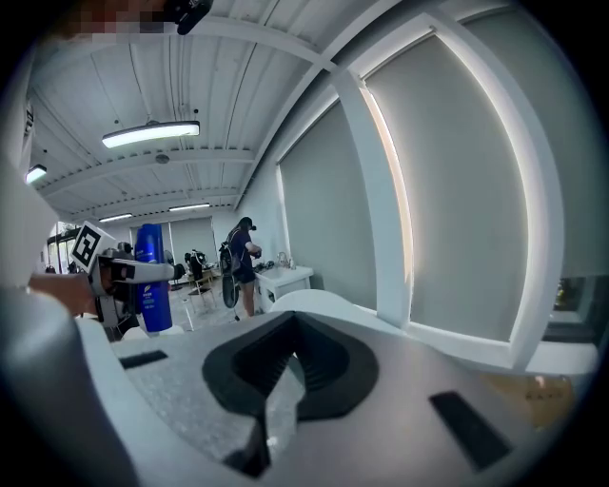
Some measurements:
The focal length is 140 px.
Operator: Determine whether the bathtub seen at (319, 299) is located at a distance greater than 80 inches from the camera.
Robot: nope
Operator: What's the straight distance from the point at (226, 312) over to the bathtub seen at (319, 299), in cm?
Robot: Approximately 199.4 centimeters.
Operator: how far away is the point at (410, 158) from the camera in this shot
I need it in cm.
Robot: The camera is 77.1 centimeters from the point at (410, 158).
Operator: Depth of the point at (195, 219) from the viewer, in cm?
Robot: About 400.1 centimeters from the camera.
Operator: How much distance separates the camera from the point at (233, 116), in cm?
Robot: The camera is 135.4 centimeters from the point at (233, 116).
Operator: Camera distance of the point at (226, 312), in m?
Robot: I'd estimate 2.361 meters.
